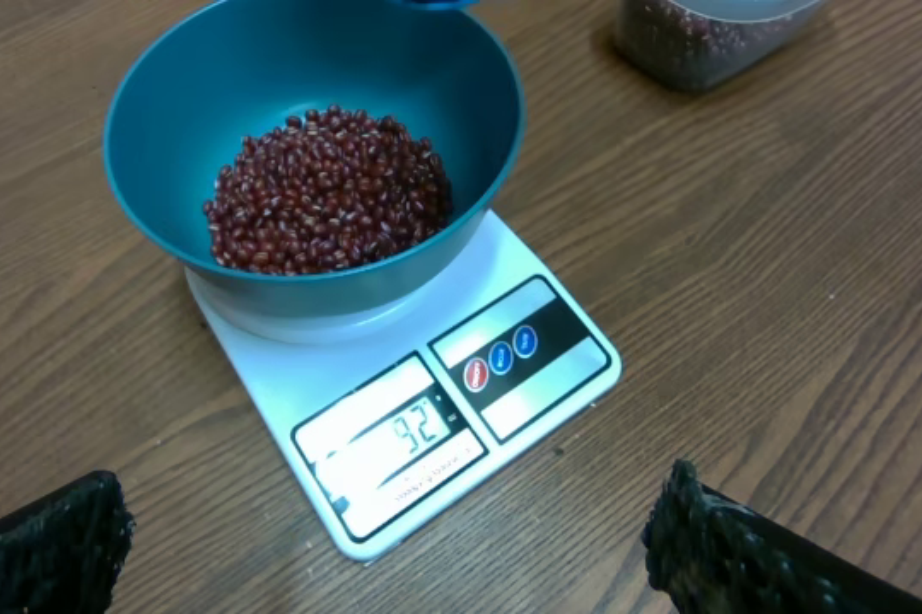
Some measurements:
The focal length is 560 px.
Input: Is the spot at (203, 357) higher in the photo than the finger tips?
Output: yes
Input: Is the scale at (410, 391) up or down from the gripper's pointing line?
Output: down
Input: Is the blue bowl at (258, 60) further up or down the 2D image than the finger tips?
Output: up
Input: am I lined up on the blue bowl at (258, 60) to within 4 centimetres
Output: no
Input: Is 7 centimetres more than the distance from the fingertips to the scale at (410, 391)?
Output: no
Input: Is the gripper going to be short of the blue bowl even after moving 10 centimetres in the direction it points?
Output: yes
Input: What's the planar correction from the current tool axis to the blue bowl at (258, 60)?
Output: 7.0 centimetres left; 6.2 centimetres up
